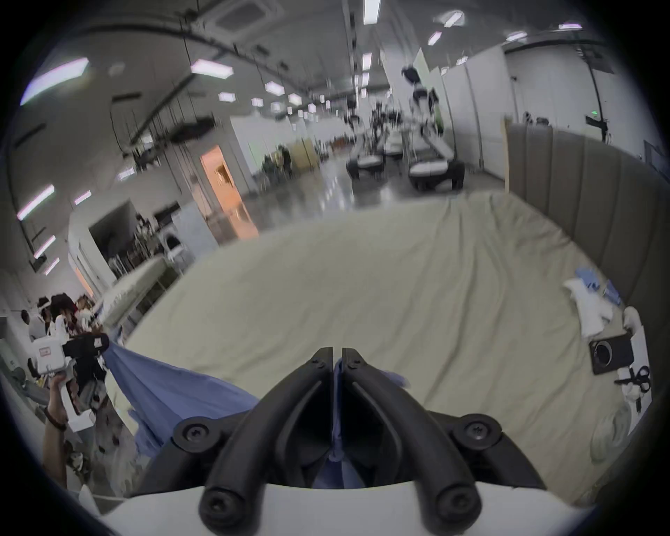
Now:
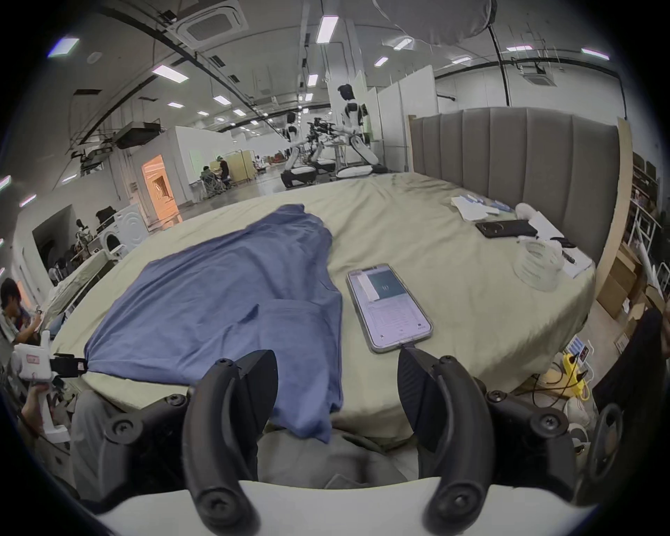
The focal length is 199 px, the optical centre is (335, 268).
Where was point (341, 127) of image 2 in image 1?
[411, 116]
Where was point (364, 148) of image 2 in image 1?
[438, 140]
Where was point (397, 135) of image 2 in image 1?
[469, 122]
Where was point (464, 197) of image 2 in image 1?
[581, 279]
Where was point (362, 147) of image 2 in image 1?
[435, 139]
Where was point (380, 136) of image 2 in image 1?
[450, 121]
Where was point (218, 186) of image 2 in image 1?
[281, 175]
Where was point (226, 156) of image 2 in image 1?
[287, 145]
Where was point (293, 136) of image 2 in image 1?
[356, 124]
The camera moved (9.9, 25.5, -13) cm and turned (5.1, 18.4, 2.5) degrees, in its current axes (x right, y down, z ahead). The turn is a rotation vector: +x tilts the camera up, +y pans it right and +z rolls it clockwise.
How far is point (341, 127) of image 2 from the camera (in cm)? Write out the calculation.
In image 1: (411, 116)
Lens distortion: too large to triangulate
Depth by eye ≈ 204.6 cm
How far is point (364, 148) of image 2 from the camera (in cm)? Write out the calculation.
In image 1: (438, 140)
Lens distortion: too large to triangulate
Depth by eye ≈ 236.0 cm
